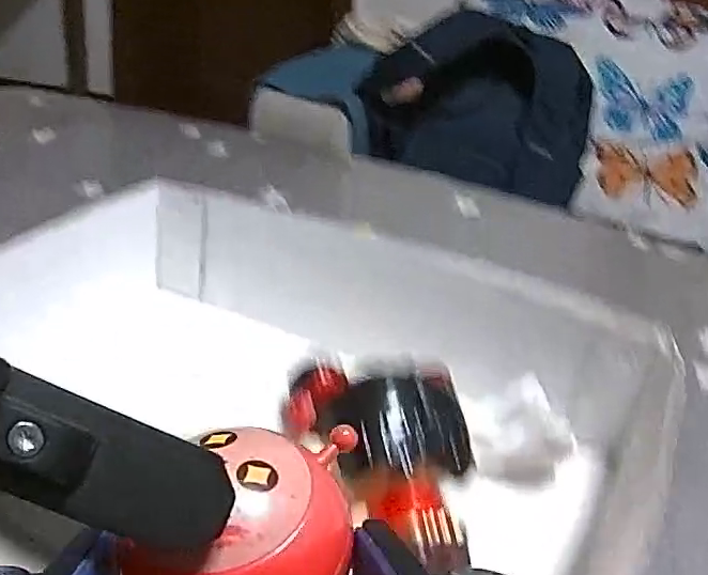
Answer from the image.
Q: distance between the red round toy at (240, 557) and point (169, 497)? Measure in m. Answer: 0.016 m
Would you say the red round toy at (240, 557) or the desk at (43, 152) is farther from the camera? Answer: the desk
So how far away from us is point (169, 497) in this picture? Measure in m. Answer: 0.119 m
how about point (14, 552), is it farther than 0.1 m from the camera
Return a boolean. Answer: true
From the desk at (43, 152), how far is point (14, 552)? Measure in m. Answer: 0.460 m
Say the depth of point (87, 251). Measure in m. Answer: 0.374 m
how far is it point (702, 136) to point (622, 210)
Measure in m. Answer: 0.268 m
